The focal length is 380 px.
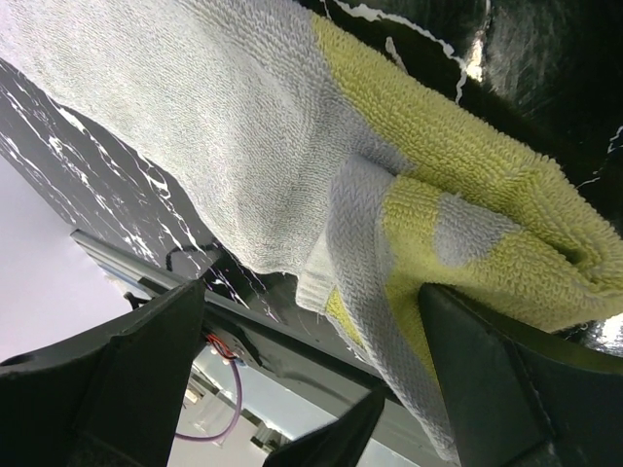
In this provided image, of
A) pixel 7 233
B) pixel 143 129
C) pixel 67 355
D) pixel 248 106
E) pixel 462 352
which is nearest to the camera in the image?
pixel 67 355

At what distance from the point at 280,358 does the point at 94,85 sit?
28.0 centimetres

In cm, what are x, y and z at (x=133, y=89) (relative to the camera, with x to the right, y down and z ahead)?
(-8.0, -6.6, 16.7)

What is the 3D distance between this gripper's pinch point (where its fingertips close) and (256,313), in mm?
184

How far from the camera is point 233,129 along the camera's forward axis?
0.144m

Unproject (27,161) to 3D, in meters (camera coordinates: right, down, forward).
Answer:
(-0.319, -0.085, 0.418)

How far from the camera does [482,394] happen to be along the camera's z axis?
9.5cm

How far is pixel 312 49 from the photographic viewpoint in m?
0.102

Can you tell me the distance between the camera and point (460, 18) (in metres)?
0.082

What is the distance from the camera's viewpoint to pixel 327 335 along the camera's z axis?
0.855ft

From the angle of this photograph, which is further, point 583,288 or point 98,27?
point 98,27

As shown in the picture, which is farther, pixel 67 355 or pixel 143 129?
pixel 143 129

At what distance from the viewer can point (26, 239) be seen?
55.6cm

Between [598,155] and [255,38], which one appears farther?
[255,38]

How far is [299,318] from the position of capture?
272mm

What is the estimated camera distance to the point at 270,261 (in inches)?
7.15

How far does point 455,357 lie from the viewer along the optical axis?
111mm

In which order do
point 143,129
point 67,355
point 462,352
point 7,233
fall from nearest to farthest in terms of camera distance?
point 67,355, point 462,352, point 143,129, point 7,233

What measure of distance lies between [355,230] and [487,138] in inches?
1.71

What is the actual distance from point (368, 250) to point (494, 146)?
45 mm

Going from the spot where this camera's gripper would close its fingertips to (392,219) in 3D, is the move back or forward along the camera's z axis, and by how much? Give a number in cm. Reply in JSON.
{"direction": "back", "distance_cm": 4.0}

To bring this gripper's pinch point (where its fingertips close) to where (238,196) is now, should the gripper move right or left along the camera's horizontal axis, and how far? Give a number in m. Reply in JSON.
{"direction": "left", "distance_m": 0.032}

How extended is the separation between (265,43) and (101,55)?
9.9 cm

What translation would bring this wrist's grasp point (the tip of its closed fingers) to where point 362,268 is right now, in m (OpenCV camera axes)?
(0.016, -0.010, -0.031)

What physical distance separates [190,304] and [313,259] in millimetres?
56

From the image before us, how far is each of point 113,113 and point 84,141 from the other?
0.105 meters

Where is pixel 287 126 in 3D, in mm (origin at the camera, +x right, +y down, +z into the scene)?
(-9, -37, 126)
